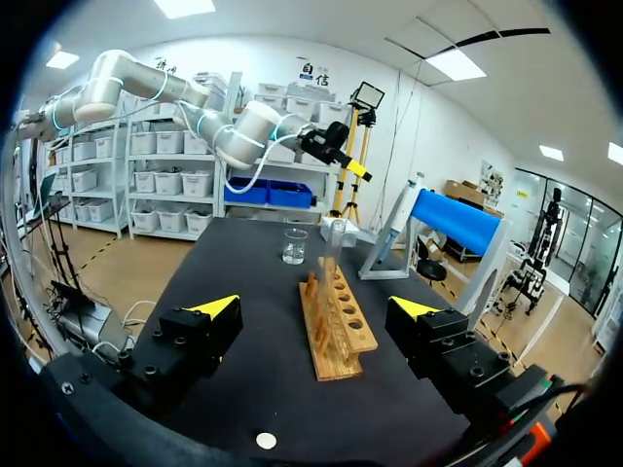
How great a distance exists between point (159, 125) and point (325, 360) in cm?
283.6

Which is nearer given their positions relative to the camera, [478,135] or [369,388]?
[369,388]

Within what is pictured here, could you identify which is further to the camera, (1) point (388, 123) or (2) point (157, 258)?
(1) point (388, 123)

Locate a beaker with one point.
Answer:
(294,246)

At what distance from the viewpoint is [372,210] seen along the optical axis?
2800mm

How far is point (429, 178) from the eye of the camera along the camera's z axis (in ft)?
9.366

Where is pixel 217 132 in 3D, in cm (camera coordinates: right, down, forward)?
(-25.9, -25.0, 45.9)

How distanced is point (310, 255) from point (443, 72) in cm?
290.8

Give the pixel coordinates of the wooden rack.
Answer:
(336, 326)

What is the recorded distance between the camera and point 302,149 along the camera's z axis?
51.4cm

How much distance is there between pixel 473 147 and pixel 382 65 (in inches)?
92.67

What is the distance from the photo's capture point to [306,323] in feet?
1.123

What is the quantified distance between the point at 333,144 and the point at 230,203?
1.620 metres

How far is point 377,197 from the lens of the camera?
2751mm

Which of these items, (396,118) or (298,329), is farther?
(396,118)

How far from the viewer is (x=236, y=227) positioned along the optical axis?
725 mm

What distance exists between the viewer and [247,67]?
1.808 m

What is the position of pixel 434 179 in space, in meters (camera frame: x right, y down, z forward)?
(1.935, -0.774, 2.879)

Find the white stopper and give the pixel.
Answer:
(264, 441)

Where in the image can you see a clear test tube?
(333,244)

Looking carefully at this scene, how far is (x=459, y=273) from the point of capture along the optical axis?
73.51 inches
